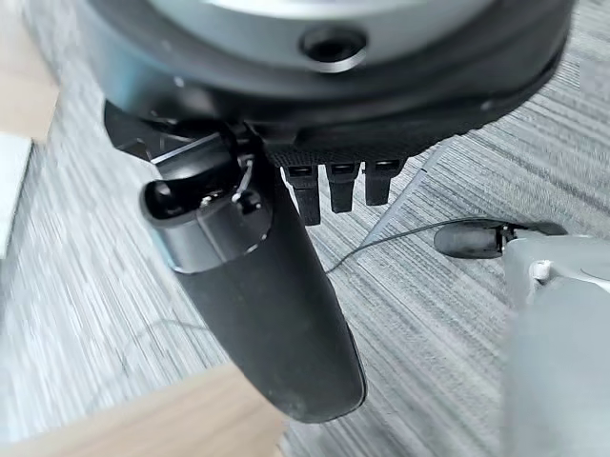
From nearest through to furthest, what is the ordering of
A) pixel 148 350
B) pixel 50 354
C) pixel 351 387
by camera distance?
pixel 351 387, pixel 148 350, pixel 50 354

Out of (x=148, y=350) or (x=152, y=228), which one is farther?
(x=148, y=350)

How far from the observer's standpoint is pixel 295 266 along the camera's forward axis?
6.0 cm

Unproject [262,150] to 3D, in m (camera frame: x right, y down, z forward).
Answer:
(-0.009, -0.019, 0.063)

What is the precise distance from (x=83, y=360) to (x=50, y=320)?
0.437 meters

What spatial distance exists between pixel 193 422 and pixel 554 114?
2.208ft

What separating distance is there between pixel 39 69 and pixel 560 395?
8.116 ft

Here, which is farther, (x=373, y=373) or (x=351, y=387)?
(x=373, y=373)

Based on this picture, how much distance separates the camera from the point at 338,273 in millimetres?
640

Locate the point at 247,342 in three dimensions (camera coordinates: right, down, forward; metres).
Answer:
(-0.012, 0.021, 0.058)

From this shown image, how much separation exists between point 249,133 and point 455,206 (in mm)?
551

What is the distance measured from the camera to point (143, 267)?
104.5 centimetres

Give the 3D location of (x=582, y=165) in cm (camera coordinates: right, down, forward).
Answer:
(42.6, -11.2, 44.0)

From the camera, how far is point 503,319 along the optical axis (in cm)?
48.5

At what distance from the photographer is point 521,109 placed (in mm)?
483

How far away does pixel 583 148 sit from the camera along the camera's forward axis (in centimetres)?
44.0

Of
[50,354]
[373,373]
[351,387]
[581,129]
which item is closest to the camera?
[351,387]

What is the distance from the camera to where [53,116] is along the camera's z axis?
64.77 inches

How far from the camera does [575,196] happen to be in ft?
1.457

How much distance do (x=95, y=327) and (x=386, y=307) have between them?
125.1 cm

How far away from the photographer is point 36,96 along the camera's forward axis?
5.117 feet

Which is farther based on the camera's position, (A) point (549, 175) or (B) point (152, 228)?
(A) point (549, 175)

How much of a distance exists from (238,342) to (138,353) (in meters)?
1.198
